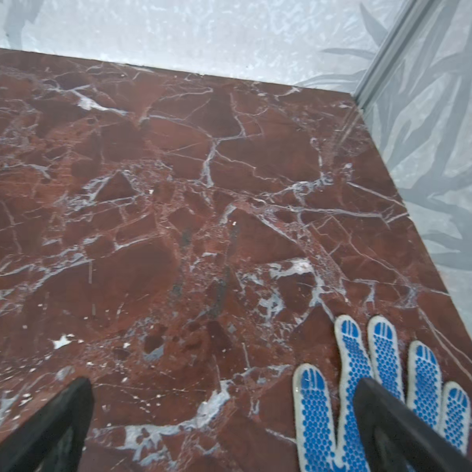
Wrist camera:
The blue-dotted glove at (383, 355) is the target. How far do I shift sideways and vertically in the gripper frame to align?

Move the gripper 152 mm to the right and 117 mm down.

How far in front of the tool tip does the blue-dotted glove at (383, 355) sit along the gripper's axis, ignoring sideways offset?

That'd be 117 mm.

